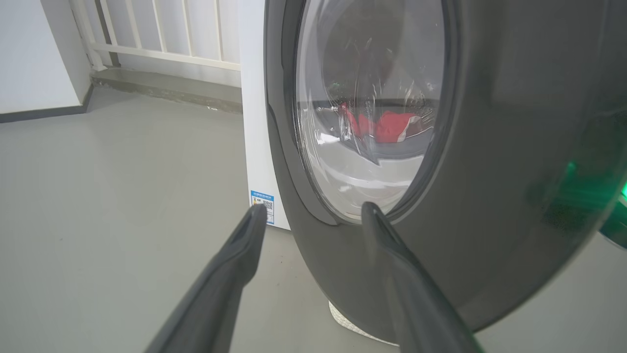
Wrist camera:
- the camera and the spot at pixel 193,104 more than 69 cm apart? True or false?
- true
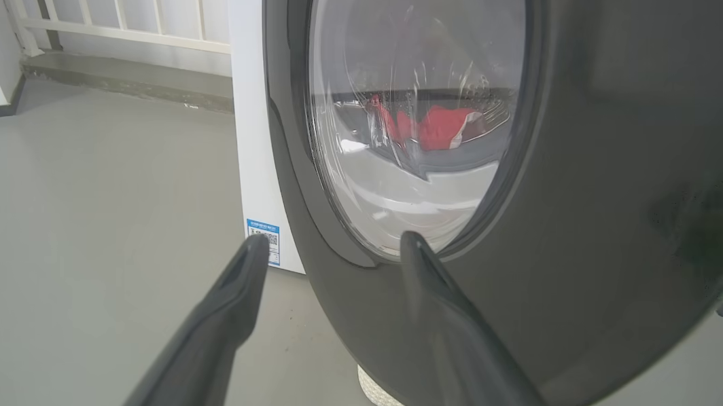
- the camera and the spot at pixel 36,235 more than 30 cm apart? True or false?
- true
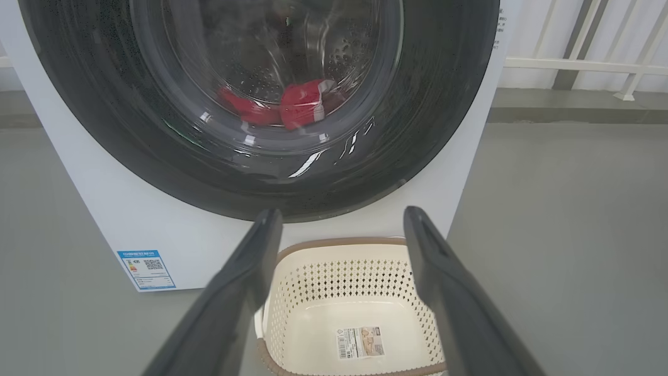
- the camera and the spot at pixel 544,99 more than 200 cm apart? True or false?
- false
